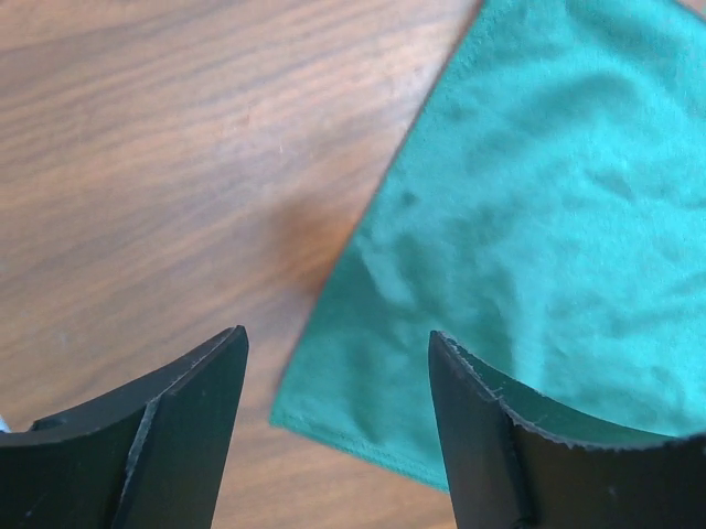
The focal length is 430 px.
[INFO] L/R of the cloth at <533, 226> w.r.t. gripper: right
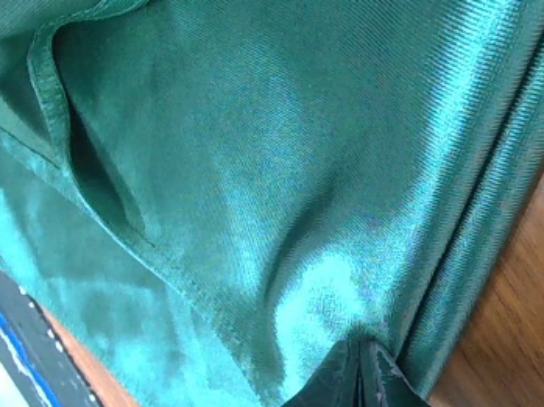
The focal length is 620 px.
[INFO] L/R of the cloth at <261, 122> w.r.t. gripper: left
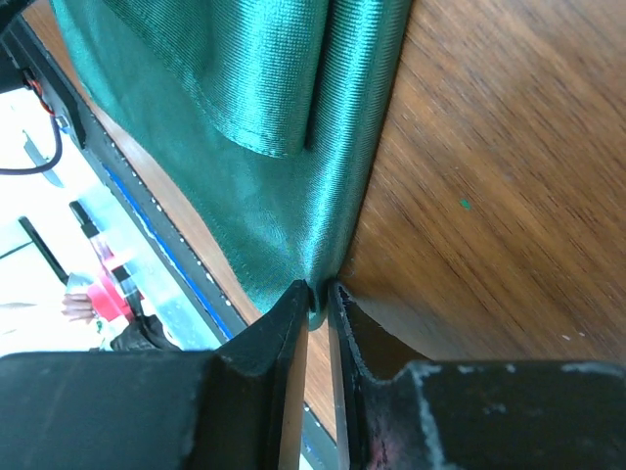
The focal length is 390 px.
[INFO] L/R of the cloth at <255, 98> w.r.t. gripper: left
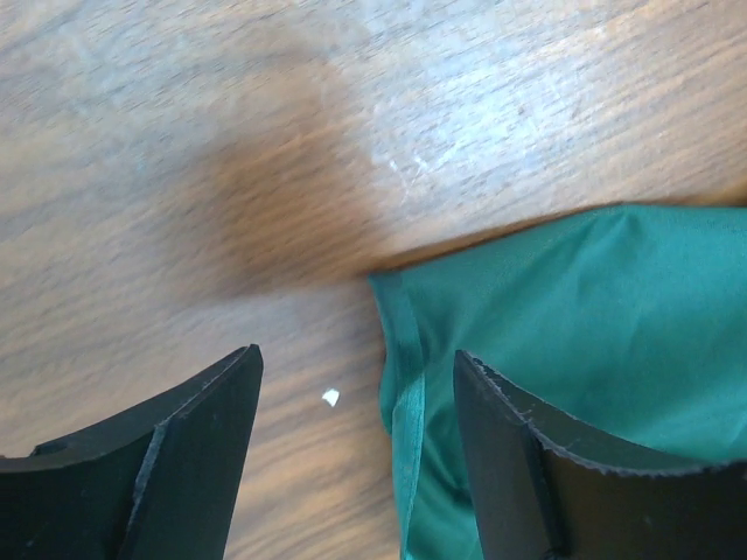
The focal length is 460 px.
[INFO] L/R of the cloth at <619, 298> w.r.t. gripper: right
